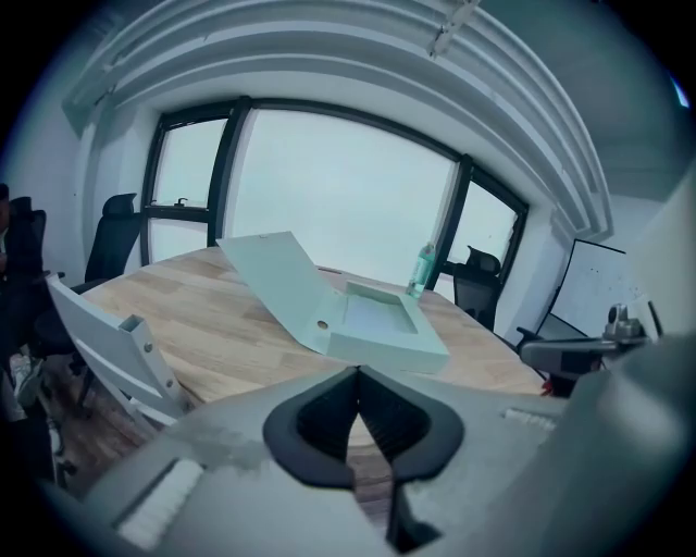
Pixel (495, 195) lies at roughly 101.3 cm from the camera.
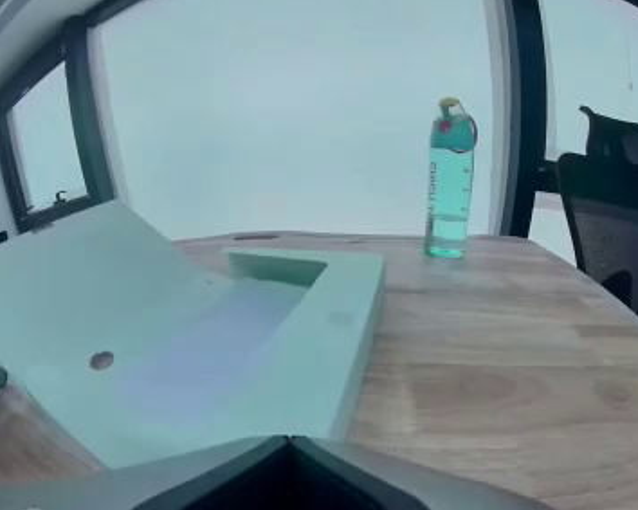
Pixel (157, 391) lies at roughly 18.1 cm from the camera.
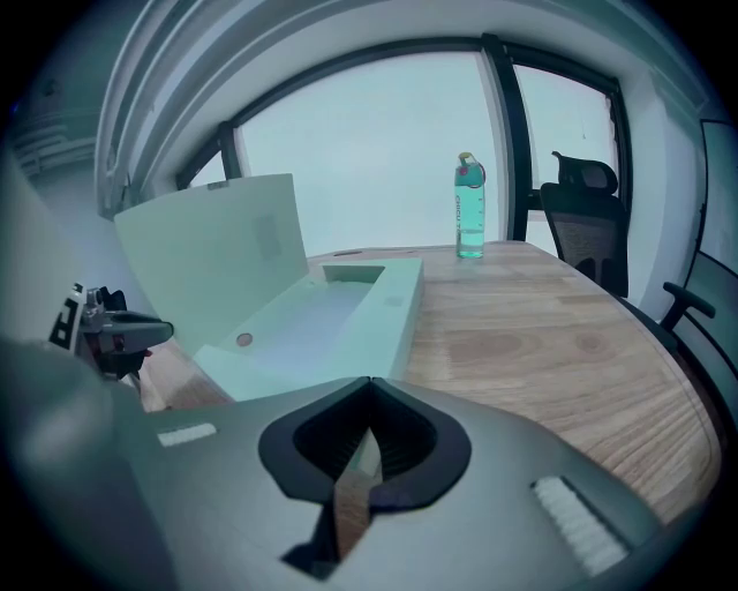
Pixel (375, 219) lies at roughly 91.3 cm from the camera.
